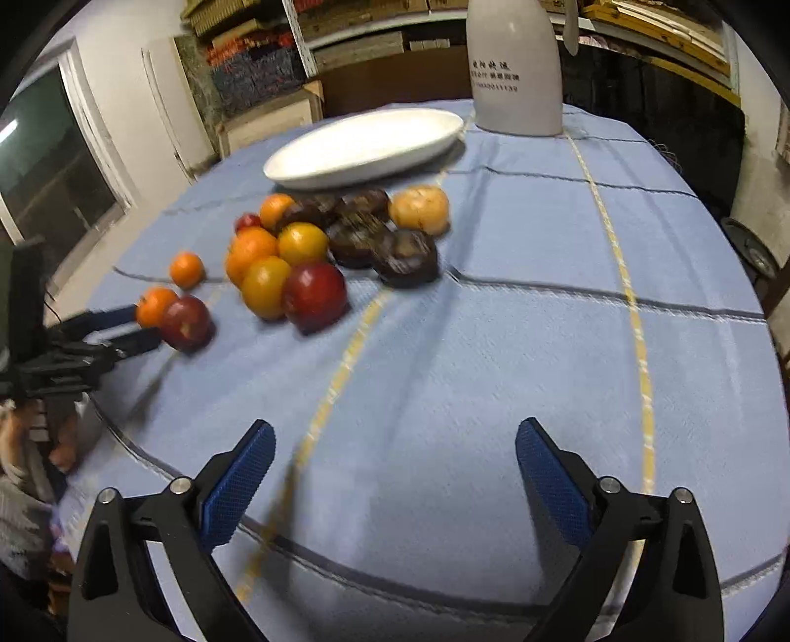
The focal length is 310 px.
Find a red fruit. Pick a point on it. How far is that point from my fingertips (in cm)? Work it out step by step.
Where the fingertips would meet: pixel (399, 420), depth ≈ 12.9 cm
Red fruit: pixel (314, 291), depth ≈ 15.6 cm
Forward = object depth − fingertip depth = 15.6 − 12.9 = 2.7 cm
Right of the fingertips ≈ -4.5 cm
Down from the fingertips ≈ -6.1 cm
Total distance = √(forward² + right² + down²) = √(2.7² + (-4.5)² + (-6.1)²) = 8.0 cm
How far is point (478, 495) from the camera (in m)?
0.11
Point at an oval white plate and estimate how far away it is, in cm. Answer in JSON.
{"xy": [369, 145], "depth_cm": 36.6}
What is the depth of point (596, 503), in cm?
5.9
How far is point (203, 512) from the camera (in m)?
0.06
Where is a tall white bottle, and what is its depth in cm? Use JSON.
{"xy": [528, 103], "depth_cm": 29.2}
